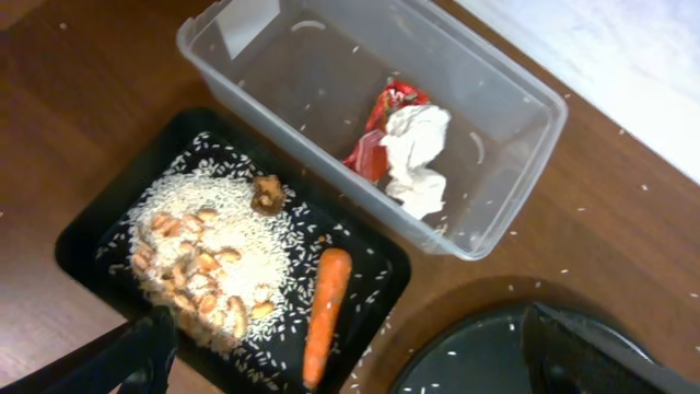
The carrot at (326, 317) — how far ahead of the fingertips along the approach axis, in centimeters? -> 17.4
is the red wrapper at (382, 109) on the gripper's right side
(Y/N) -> Y
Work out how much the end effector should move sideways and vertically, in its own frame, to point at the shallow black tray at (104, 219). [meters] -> 0.233 to the left and 0.093 down
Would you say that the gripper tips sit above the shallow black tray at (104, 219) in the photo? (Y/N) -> N
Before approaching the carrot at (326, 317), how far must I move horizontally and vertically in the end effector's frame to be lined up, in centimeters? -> 2.3 to the left and 17.1 down
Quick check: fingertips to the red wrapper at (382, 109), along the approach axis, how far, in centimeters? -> 33.0
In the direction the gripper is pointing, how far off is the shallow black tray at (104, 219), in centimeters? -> 21.8
